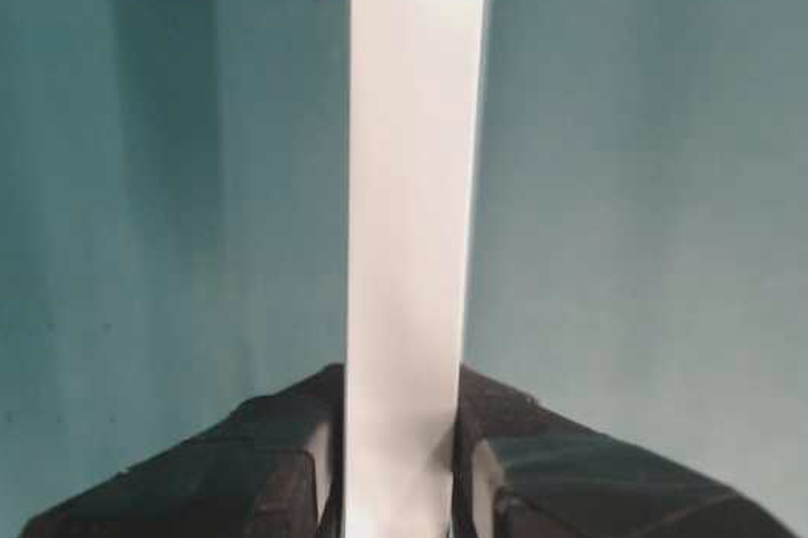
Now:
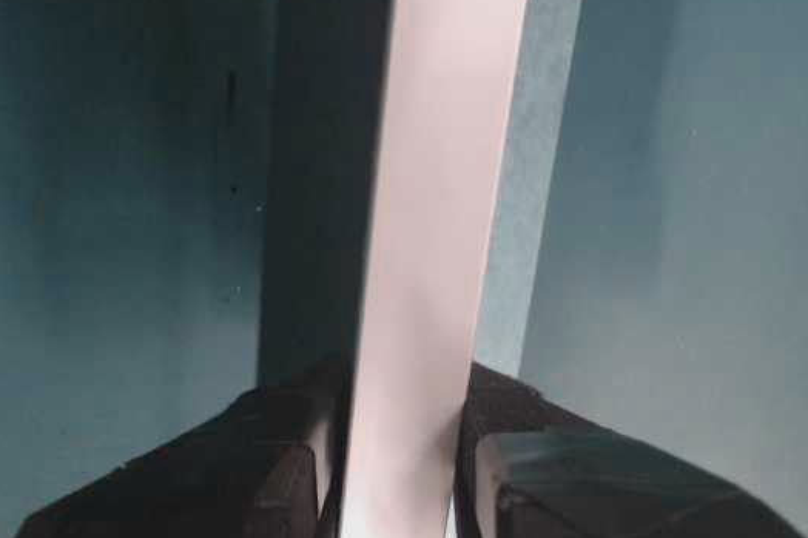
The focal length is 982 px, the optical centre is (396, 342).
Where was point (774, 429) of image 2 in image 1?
[627, 171]
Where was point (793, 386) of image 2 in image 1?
[634, 145]
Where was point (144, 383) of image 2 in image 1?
[280, 163]
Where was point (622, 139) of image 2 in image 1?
[524, 10]
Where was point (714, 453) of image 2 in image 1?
[595, 188]
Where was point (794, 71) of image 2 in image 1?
out of view
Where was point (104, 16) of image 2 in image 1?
out of view
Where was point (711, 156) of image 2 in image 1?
[572, 16]
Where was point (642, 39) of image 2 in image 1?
out of view
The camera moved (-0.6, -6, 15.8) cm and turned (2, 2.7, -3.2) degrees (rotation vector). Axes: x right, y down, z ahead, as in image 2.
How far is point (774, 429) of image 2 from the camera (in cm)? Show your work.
Same point in image 1: (627, 171)
Lens distortion: small
Corrected for the turn = (627, 171) rotated by (-2, -2.7, 3.2) degrees = (586, 219)
Shift in y = 219 − 429 = -210 px
Pixels from centre = 219 − 342 = -123 px
Depth = (focal length × move down − pixels from centre × move ahead) / shift = (982 × (-6) − (-123) × 15.8) / (-210) = (-5892 − (-1943.4)) / (-210) = -3948.6 / (-210) = 18.8 cm
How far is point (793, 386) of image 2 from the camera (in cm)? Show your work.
Same point in image 1: (634, 145)
Lens distortion: small
Corrected for the turn = (634, 145) rotated by (-2, -2.7, 3.2) degrees = (594, 194)
Shift in x = 594 − 793 = -199 px
Pixels from centre = 594 − 396 = 198 px
Depth = (focal length × move right − pixels from centre × move ahead) / shift = (982 × (-0.6) − 198 × 15.8) / (-199) = (-589.2 − 3128.4) / (-199) = -3717.6 / (-199) = 18.7 cm
